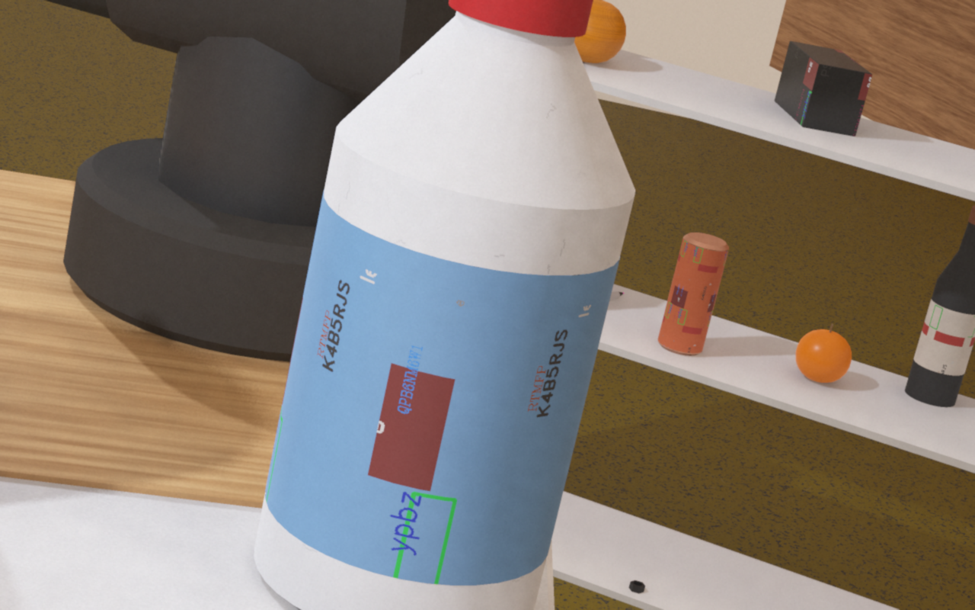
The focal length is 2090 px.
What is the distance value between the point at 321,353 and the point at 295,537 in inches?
1.68

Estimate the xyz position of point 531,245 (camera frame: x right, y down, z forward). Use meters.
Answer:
(0.009, -0.012, 0.430)

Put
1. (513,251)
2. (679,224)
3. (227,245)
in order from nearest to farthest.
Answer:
(513,251)
(227,245)
(679,224)

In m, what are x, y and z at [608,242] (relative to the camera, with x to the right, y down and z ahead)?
(0.026, -0.013, 0.444)

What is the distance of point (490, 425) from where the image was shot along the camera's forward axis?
1.451 ft

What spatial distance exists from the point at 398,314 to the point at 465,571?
0.060 metres

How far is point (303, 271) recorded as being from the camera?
0.592 m

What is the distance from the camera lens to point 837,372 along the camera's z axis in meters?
2.382

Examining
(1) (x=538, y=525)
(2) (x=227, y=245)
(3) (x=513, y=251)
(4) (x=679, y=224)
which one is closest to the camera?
(3) (x=513, y=251)

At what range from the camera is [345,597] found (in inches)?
17.90

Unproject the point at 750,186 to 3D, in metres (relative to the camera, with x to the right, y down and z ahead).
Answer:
(0.575, -0.259, 4.575)

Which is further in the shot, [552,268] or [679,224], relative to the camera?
[679,224]

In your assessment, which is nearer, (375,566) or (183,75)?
(375,566)

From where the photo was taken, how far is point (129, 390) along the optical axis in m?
0.559

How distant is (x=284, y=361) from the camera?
604 millimetres

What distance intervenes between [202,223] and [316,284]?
0.150 metres

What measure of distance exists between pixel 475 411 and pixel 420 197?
0.155 feet

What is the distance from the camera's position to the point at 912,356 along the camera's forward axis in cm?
361.9

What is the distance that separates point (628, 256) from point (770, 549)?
4.035 feet

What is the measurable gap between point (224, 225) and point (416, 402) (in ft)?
0.573

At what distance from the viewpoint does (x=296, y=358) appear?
46.1 centimetres

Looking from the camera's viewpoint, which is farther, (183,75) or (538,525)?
(183,75)

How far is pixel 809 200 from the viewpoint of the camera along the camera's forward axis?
457.0 centimetres
